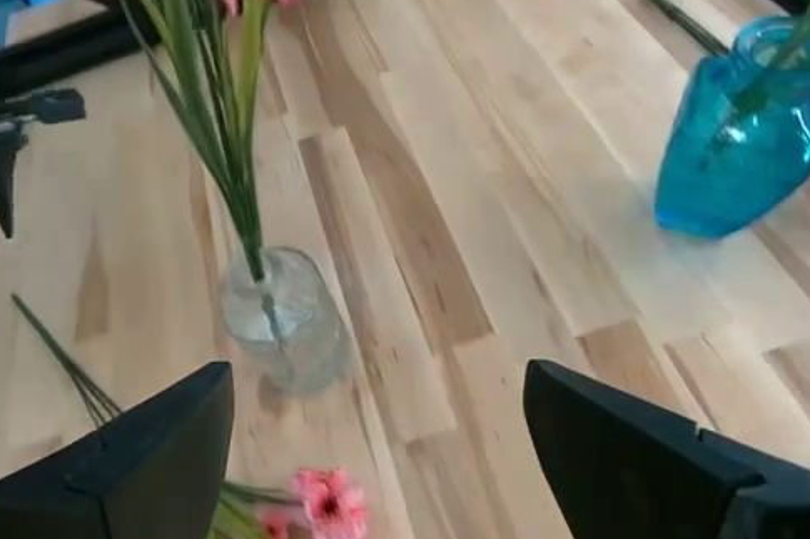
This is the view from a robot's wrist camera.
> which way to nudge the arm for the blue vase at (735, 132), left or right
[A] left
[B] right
[B]
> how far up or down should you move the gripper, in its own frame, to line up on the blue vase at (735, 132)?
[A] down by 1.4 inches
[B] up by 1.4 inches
[B]
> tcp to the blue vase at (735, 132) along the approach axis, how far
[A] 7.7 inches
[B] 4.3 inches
[A]
